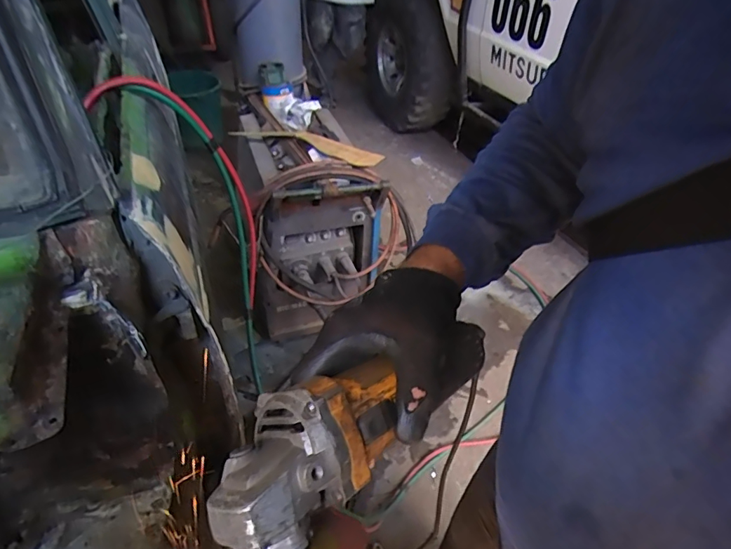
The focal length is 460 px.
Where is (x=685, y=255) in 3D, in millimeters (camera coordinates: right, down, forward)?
(147, -9, 213)

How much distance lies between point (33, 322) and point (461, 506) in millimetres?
608

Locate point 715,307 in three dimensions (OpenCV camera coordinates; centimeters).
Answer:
(15.3, 1.4, 20.2)

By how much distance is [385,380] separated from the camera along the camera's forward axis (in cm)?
31.4

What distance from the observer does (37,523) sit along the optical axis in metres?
0.369

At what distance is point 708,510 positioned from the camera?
0.754ft

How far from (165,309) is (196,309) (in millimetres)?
40

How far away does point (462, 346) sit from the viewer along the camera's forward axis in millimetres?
399

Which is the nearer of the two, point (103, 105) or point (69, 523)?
point (69, 523)

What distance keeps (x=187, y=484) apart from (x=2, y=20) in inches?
19.49

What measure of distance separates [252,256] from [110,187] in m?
0.788

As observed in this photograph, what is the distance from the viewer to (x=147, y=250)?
50.2 centimetres

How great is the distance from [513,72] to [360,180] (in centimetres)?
140.0

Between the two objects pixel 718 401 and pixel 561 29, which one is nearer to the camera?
pixel 718 401

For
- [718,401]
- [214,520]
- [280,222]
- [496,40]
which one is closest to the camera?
[718,401]

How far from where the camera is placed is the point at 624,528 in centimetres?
26.6

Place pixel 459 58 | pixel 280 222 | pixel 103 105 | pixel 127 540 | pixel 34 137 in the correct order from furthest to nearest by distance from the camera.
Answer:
1. pixel 459 58
2. pixel 280 222
3. pixel 103 105
4. pixel 34 137
5. pixel 127 540

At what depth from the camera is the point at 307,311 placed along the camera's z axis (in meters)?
1.642

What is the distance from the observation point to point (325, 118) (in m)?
1.602

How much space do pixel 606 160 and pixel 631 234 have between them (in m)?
0.043

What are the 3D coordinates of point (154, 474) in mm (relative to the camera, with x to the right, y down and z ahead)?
(-190, 180, 417)

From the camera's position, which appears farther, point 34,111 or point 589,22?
point 34,111

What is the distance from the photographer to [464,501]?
26.96 inches
